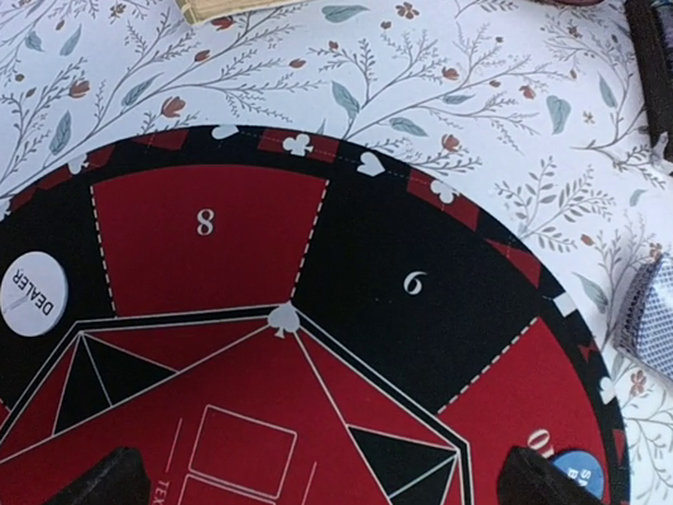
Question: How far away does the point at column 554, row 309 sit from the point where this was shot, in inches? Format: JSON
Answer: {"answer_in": 8.5}

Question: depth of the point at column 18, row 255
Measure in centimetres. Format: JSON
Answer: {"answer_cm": 20.0}

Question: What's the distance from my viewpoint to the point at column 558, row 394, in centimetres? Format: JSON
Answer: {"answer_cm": 20.3}

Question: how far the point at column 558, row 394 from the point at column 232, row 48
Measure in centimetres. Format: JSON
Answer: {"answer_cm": 28.0}

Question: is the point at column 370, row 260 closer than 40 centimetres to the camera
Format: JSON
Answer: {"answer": true}

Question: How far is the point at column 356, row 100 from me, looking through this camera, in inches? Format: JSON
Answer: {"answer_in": 9.5}

